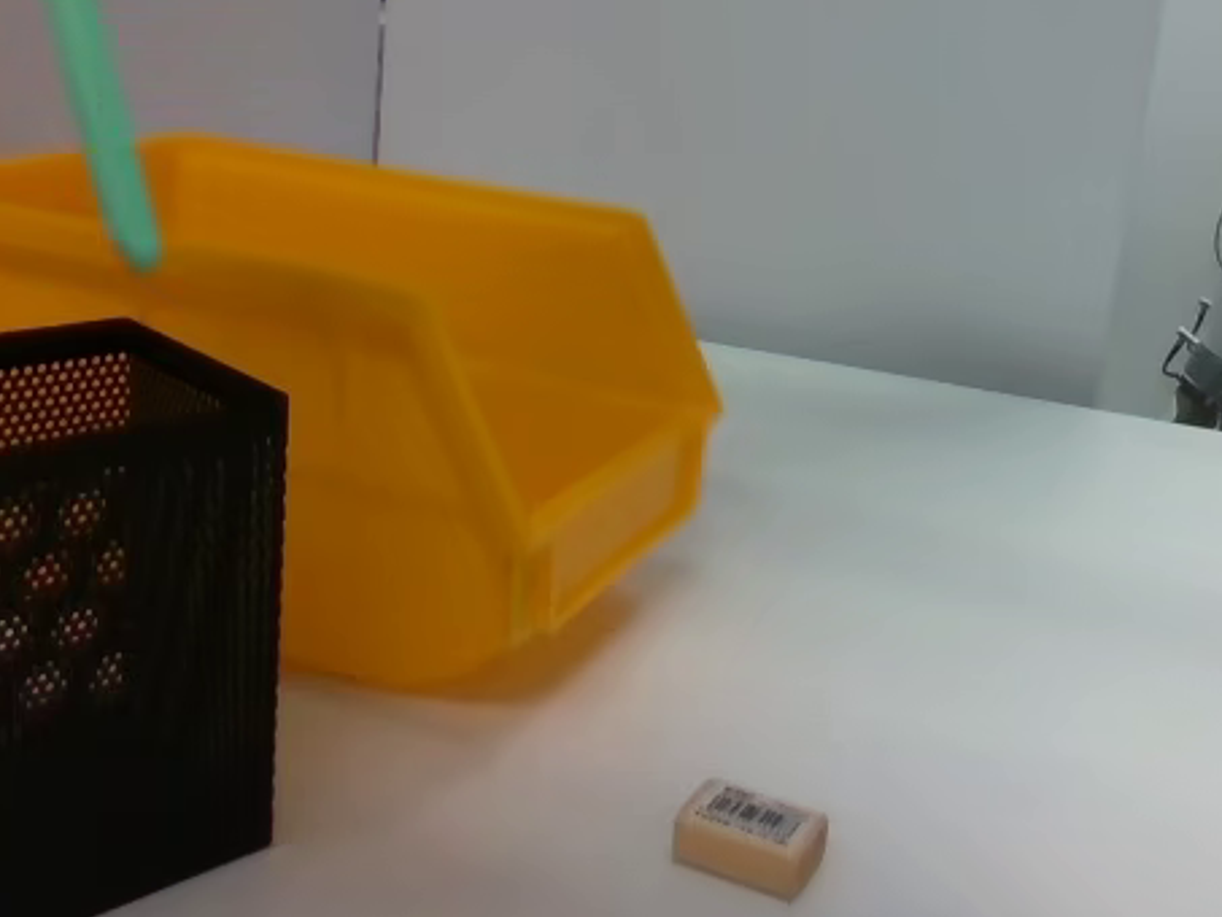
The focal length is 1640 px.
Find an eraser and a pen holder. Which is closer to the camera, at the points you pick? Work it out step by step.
Eraser: at (737, 834), depth ≈ 38.5 cm
Pen holder: at (101, 459), depth ≈ 32.5 cm
Depths: 32.5 < 38.5
Closer to the camera: pen holder
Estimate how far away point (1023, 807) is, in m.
0.436
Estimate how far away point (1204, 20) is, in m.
2.388
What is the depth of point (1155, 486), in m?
0.696
